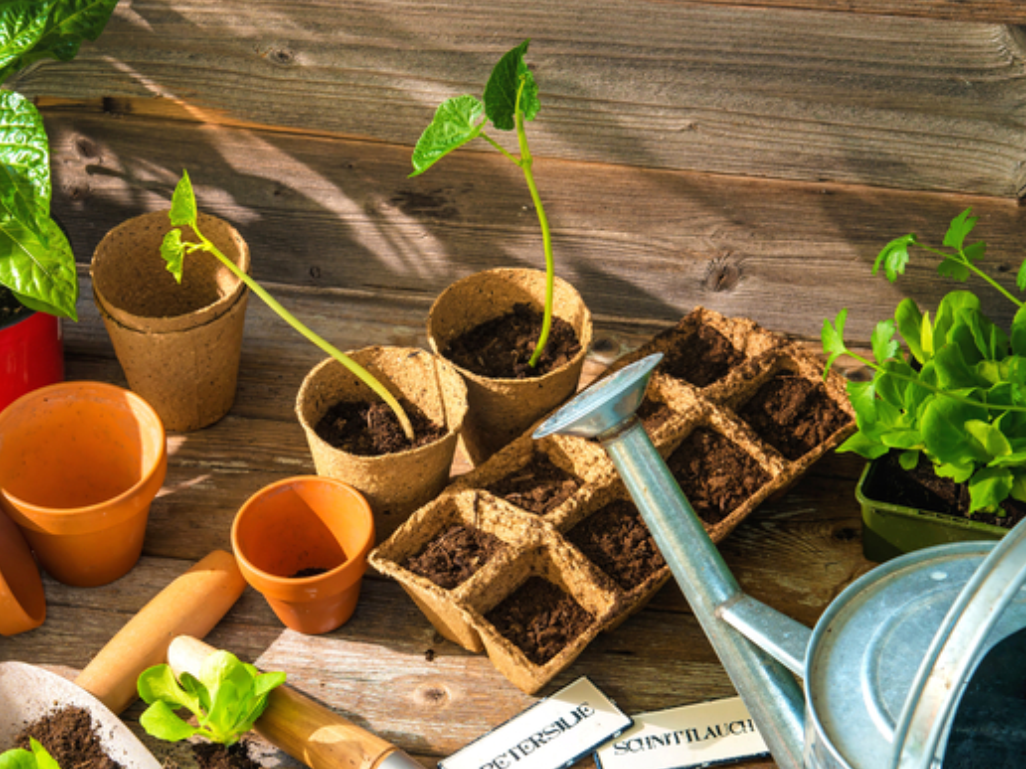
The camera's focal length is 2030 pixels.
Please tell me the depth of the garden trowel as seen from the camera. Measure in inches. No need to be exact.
37 inches, roughly.

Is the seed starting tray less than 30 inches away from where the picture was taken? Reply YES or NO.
NO

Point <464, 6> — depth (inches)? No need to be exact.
Roughly 41 inches from the viewpoint.

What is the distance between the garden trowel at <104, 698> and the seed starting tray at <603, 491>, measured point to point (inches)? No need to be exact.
Just about 10 inches.

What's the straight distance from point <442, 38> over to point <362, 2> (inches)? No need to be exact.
I'd say 2 inches.

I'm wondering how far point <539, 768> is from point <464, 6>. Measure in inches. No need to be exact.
Straight line: 15 inches.

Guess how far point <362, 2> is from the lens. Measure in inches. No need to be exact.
It's roughly 41 inches from the lens.

